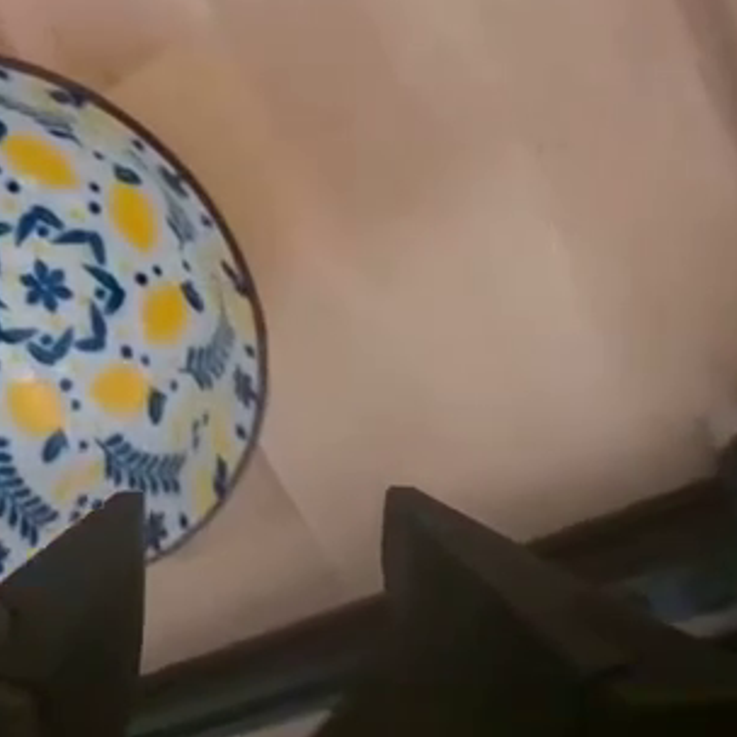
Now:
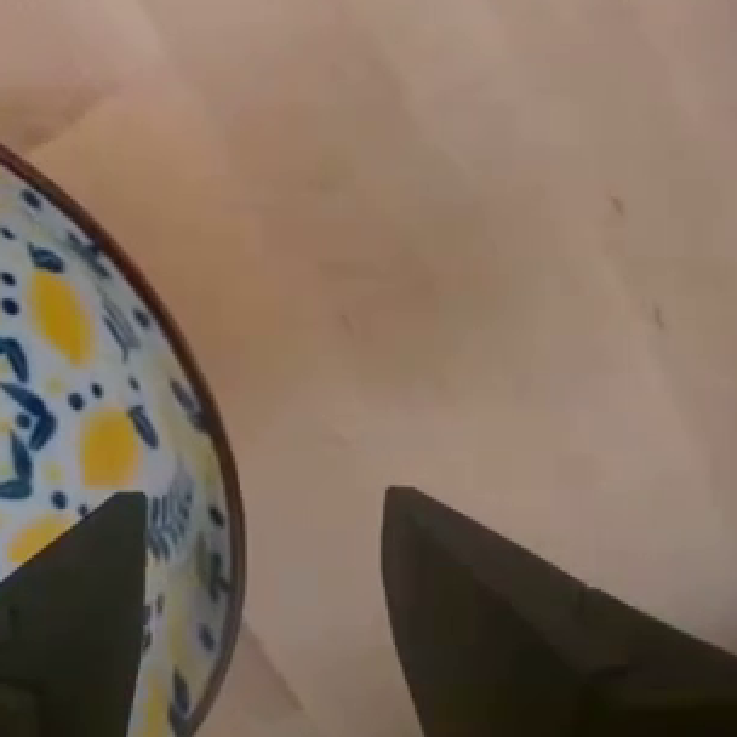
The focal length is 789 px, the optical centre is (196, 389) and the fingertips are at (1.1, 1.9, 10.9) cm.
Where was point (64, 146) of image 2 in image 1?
[134, 85]
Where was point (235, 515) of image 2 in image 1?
[263, 352]
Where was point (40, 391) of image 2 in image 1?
[113, 271]
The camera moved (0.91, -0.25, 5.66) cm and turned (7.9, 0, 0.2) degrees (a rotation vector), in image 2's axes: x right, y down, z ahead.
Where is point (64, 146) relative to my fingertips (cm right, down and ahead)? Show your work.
Match in image 1: (134, 85)
Lens distortion: small
Without the rotation = (134, 85) rotated by (-7.9, 0, -0.2) degrees = (136, 205)
Shift in x = 136 − 64 = 72 px
Pixels from centre = 136 − 196 = -60 px
Depth = (focal length × move right − pixels from centre × move ahead) ÷ shift = (789 × 0.91 − (-60) × 5.66) ÷ 72 = (717.99 − (-339.6)) ÷ 72 = 1057.59 ÷ 72 = 14.7 cm
Right of the camera = (x − centre x) × depth ÷ focal length = (64 − 196) × 14.7 ÷ 789 = -2.5 cm
Down from the camera = (y − centre y) × depth ÷ focal length = (146 − 389) × 14.7 ÷ 789 = -4.5 cm
From the fingertips = (right, down, depth) − fingertips = (-2.5, -4.5, 14.7) − (1.1, 1.9, 10.9) = (-3.6, -6.4, 3.8) cm
Between the fingers? no
